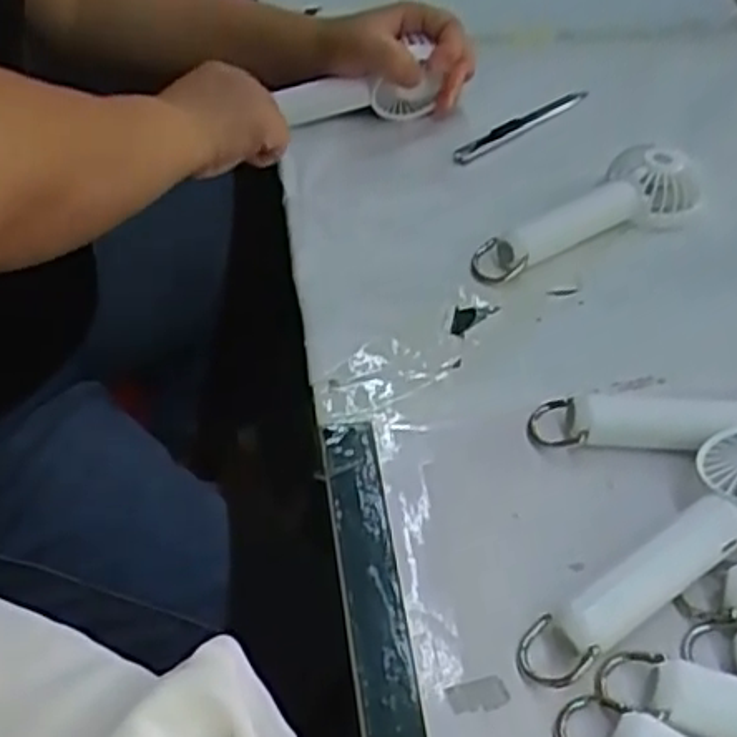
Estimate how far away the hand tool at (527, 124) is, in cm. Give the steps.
Edges: (453, 160), (583, 91)
Physical size across the view ≈ 10.4 cm
Size in pixels = √((583 − 453)² + (160 − 91)²) = 147 px
Focal length ≈ 940 px
Distance from the camera = focal length × physical size / size in pixels = 940 × 10.4 / 147 = 66.5 cm
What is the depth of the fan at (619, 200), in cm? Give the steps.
Edges: (470, 258), (700, 177)
Physical size across the view ≈ 14.5 cm
Size in pixels = √((700 − 470)² + (258 − 177)²) = 244 px
Distance from the camera = focal length × physical size / size in pixels = 940 × 14.5 / 244 = 55.9 cm
